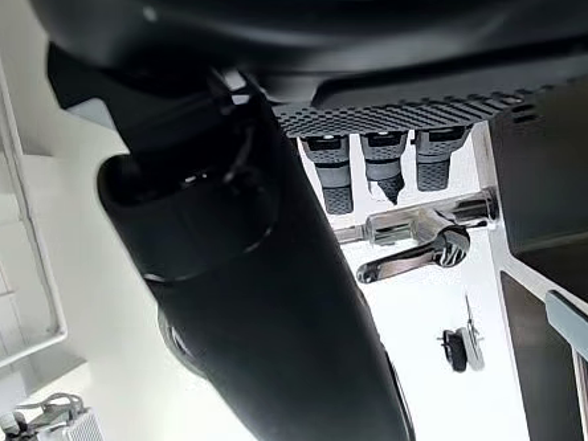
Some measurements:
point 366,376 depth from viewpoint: 8.6 cm
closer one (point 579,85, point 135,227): point 135,227
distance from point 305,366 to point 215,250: 3.1 cm
